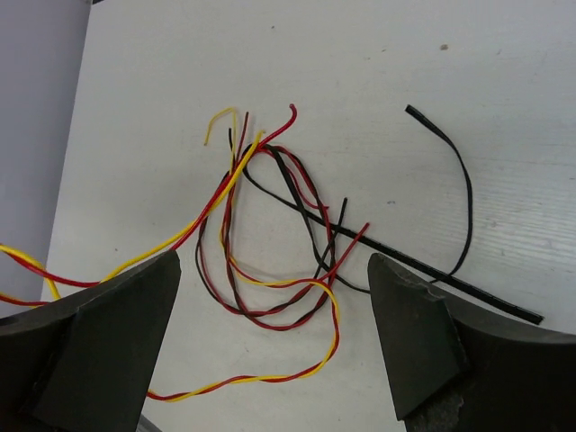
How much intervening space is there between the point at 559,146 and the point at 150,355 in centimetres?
29.1

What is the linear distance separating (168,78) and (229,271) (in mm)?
317

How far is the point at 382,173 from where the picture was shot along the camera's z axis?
0.324 meters

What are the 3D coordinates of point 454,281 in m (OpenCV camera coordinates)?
(0.132, 0.048, 0.279)

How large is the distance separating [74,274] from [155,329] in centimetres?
63.4

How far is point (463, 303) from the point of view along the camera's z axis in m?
0.093

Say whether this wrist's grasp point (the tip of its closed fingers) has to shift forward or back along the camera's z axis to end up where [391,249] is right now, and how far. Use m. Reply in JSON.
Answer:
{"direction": "forward", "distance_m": 0.161}

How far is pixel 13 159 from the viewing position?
688 millimetres

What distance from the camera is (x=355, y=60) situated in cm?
35.0

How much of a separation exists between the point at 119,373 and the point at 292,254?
0.924 ft

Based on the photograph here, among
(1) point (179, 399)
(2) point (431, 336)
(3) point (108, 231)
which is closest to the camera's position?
(2) point (431, 336)

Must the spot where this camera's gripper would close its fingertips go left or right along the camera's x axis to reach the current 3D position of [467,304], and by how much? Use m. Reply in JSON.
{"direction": "right", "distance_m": 0.054}

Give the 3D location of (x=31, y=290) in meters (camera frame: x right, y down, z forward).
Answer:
(-0.547, 0.147, 0.744)

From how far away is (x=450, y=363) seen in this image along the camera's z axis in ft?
0.257

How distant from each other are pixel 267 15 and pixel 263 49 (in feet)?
0.139

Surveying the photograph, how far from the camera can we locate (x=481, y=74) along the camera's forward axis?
283 millimetres

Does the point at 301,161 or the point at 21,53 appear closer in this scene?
the point at 301,161

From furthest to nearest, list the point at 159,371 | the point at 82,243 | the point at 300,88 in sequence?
the point at 82,243, the point at 159,371, the point at 300,88

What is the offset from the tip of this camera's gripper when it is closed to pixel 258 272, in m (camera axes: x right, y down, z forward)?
(-0.027, 0.041, 0.248)

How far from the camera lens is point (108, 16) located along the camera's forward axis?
66.1cm

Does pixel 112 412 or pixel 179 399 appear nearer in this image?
pixel 112 412

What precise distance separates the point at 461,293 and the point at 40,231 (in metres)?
0.810

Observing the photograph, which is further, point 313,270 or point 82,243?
point 82,243

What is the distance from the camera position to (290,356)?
363 mm

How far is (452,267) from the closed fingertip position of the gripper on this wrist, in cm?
19.3

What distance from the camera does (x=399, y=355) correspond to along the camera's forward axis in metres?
0.112

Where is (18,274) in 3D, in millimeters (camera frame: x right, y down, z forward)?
(-559, 111, 722)
